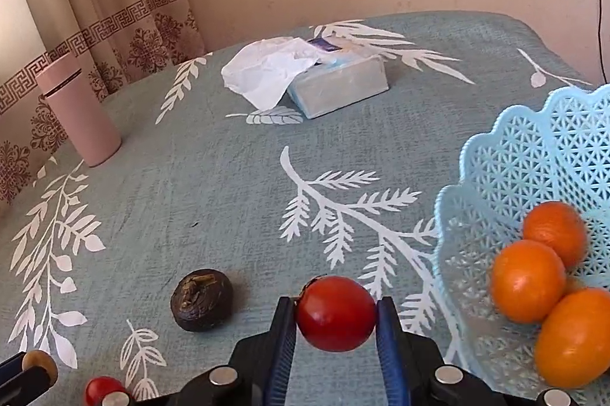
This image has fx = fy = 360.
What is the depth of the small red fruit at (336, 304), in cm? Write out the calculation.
Real span ≈ 2.6 cm
Edges: (336, 276), (336, 352)
Apparent span = 352 − 276 = 76 px
Distance from the camera = focal length × real span ÷ apparent span = 360 × 2.6 ÷ 76 = 12.3 cm
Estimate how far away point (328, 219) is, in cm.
24.5
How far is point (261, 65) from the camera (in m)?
0.341
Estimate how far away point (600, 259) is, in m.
0.160
